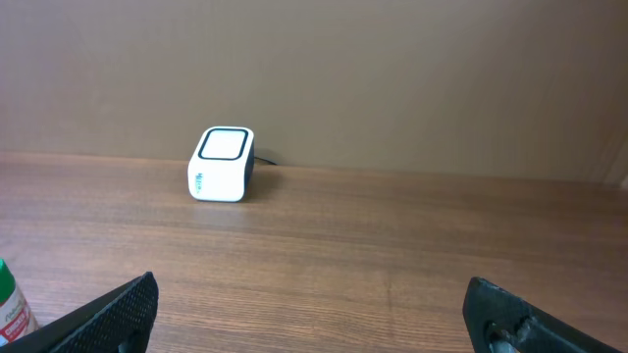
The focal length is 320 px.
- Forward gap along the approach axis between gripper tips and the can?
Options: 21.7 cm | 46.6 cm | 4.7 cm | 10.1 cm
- 10.1 cm
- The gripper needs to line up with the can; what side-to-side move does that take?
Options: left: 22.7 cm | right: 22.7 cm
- left: 22.7 cm
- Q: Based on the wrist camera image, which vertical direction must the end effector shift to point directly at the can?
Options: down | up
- down
